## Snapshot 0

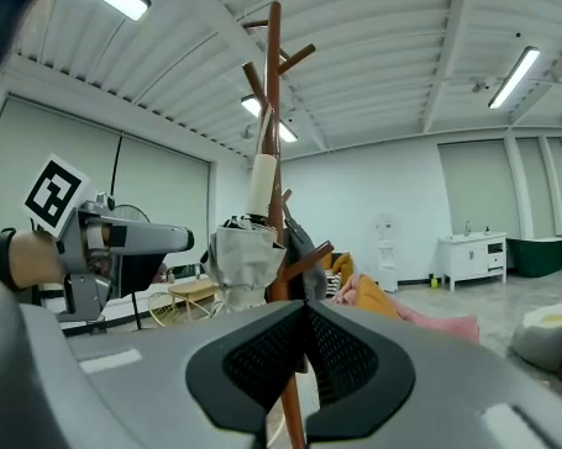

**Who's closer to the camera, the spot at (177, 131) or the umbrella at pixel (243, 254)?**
the umbrella at pixel (243, 254)

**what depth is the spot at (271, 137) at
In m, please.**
0.295 meters

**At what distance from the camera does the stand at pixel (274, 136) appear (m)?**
0.299 meters

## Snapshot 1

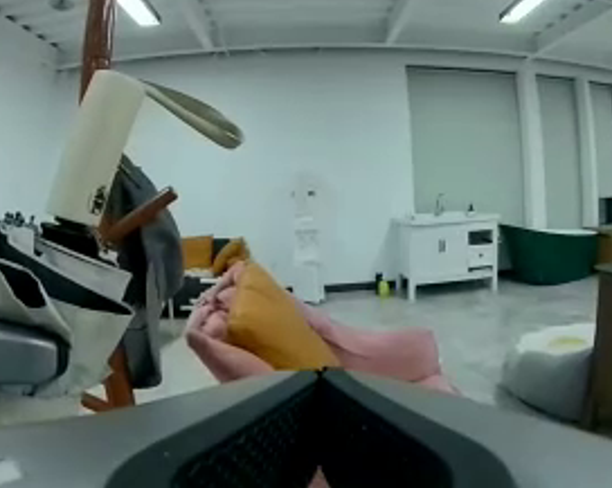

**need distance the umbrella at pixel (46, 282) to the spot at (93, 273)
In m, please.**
0.025 meters

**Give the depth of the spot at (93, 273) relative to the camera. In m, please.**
0.170 meters

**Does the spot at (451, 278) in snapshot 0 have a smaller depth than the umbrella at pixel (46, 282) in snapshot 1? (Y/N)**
N

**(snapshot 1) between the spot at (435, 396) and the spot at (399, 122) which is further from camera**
the spot at (399, 122)

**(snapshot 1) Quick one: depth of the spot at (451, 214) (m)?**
3.271 meters

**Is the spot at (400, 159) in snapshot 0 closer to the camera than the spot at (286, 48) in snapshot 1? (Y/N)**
Y

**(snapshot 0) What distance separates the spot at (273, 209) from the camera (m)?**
0.295 meters

